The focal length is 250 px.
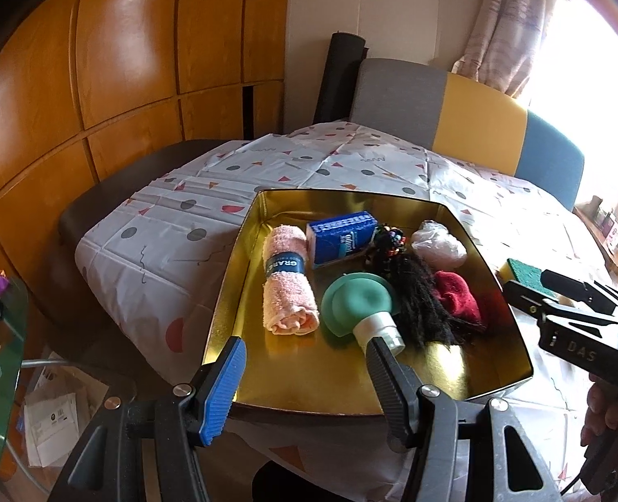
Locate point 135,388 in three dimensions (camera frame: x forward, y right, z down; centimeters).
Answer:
(53.7, -52.4, 39.9)

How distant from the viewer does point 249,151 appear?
2.009 ft

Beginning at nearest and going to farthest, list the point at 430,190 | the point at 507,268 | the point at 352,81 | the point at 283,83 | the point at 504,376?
the point at 504,376
the point at 507,268
the point at 430,190
the point at 352,81
the point at 283,83

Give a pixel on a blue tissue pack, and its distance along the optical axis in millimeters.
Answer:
[340,242], 264 millimeters

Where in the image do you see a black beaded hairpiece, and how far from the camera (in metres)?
(417, 303), 0.207 metres

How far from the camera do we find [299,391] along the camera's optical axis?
0.185m

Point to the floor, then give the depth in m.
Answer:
(130, 351), 0.642 m

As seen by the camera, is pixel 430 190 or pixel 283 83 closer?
pixel 430 190

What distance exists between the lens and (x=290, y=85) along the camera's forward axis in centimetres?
128.9

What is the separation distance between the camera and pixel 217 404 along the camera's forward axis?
7.2 centimetres

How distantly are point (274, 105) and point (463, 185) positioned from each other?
113.3 cm

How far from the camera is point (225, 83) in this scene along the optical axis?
90.0cm

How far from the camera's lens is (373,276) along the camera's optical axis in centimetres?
24.5

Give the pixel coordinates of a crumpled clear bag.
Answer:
[438,246]

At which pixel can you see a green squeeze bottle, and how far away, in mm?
(356, 299), 217 mm

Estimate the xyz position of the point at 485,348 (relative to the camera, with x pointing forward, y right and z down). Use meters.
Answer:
(0.211, 0.197, 0.102)

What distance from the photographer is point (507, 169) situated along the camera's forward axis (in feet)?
2.515

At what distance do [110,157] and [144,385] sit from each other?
72.7 cm

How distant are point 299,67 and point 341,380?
1566mm

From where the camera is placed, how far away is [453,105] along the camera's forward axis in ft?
2.561

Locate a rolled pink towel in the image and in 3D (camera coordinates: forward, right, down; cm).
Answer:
[287, 291], at (21.2, -1.9, 3.4)

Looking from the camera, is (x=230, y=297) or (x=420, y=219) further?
(x=420, y=219)

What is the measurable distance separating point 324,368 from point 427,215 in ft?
0.899
